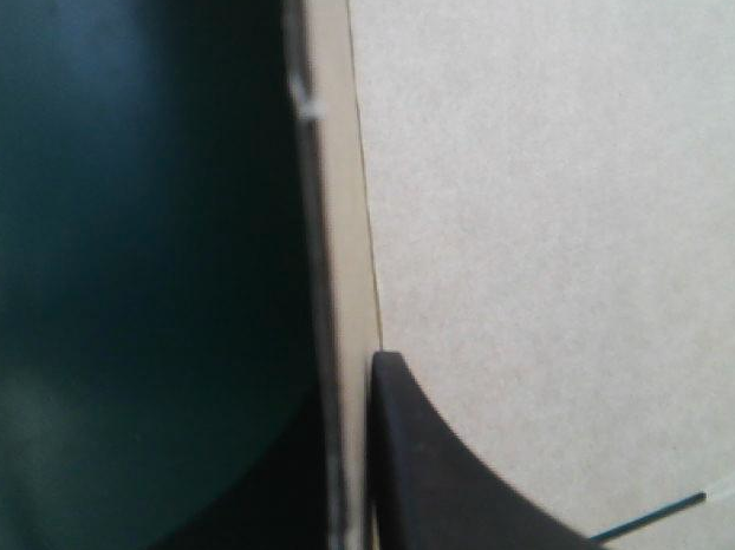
(1) Pixel (x=385, y=19) and pixel (x=469, y=296): distance (m)?
Solution: 0.074 m
(2) Which is nearer to us in this shot, pixel (x=600, y=427) or pixel (x=385, y=19)?
Solution: pixel (x=385, y=19)
(3) Is pixel (x=579, y=159) located more distant from the camera compared to pixel (x=631, y=530)?
Solution: no
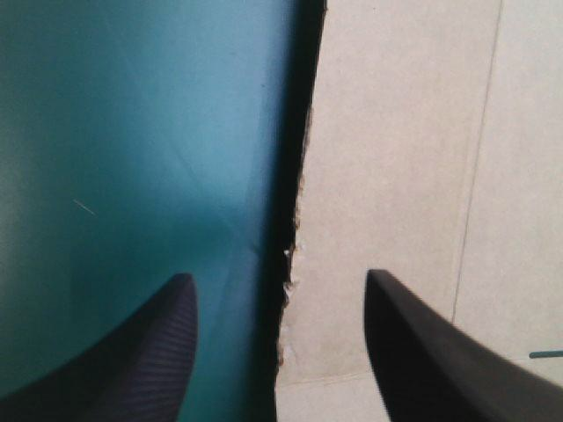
(4) Pixel (x=396, y=32) and pixel (x=512, y=234): distance (m)?
Solution: 0.126 m
(5) Which is nearer to us in this shot, pixel (x=396, y=32) or pixel (x=63, y=204)?
Solution: pixel (x=63, y=204)
(6) Is pixel (x=145, y=104) located more distant from the camera compared to pixel (x=524, y=80)?
Solution: no
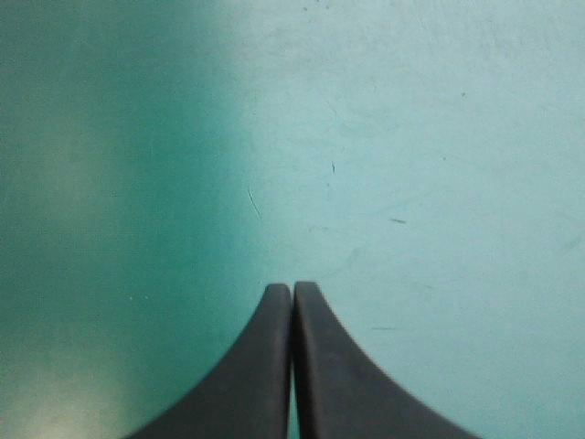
(7) Pixel (x=481, y=80) and pixel (x=451, y=227): distance (m)?
Solution: 0.112 m
(8) Is pixel (x=336, y=286) located more distant from the camera compared to pixel (x=481, y=80)?
Solution: no
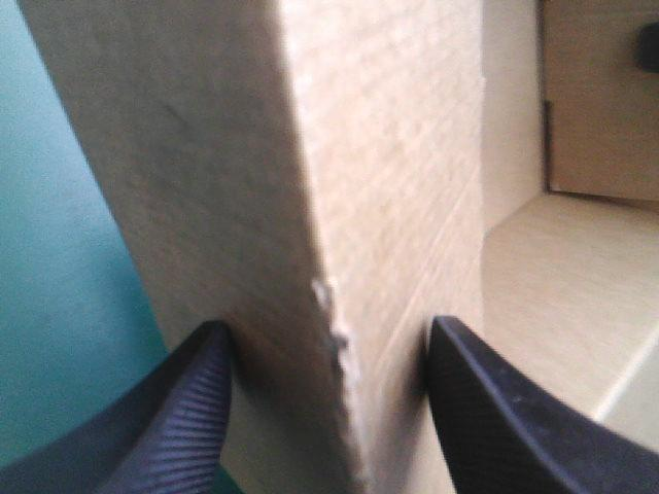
(9) Pixel (x=302, y=110) and pixel (x=143, y=135): distance (m)?
Solution: 0.050 m
(10) Is pixel (x=143, y=135) located more distant from the camera compared to pixel (x=107, y=361)?
Solution: no
